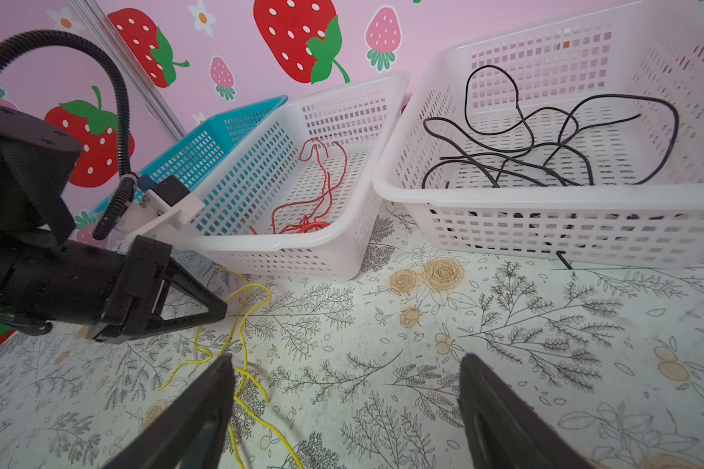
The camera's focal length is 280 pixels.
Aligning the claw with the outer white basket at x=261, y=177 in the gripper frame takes 13.9 cm left and 7.8 cm down.
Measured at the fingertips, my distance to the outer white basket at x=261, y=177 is 41.8 cm.
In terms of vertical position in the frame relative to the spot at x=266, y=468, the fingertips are further up.
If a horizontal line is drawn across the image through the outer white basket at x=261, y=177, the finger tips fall below it.
